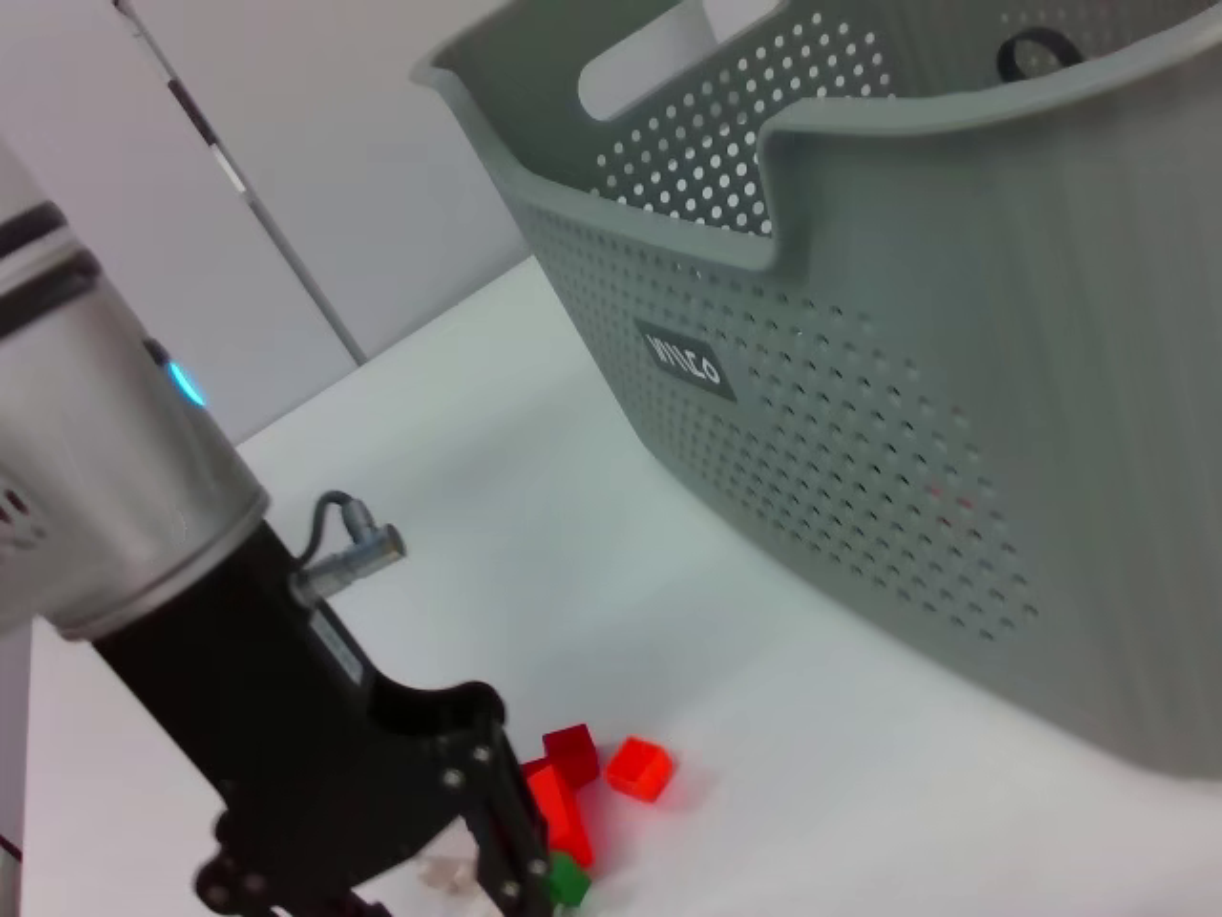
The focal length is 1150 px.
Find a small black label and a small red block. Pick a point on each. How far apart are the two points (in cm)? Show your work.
Small black label: at (680, 354), depth ≈ 35.8 cm
Small red block: at (638, 772), depth ≈ 36.3 cm
Offset across the image ≈ 13.1 cm
Depth offset = 36.3 - 35.8 = 0.5 cm
Distance = sqrt(offset across the image^2 + depth offset^2) = sqrt(13.1^2 + 0.5^2) = 13.1 cm
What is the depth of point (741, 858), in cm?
33.7
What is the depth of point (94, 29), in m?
0.663
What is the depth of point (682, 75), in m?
0.502
